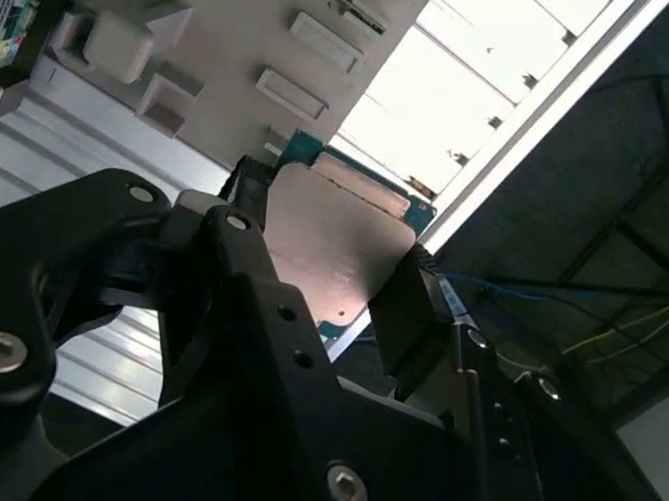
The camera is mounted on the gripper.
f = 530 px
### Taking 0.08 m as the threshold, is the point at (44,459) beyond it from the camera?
no

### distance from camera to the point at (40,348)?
0.06 m

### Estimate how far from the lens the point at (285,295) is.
0.09 m

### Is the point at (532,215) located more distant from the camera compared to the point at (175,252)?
yes

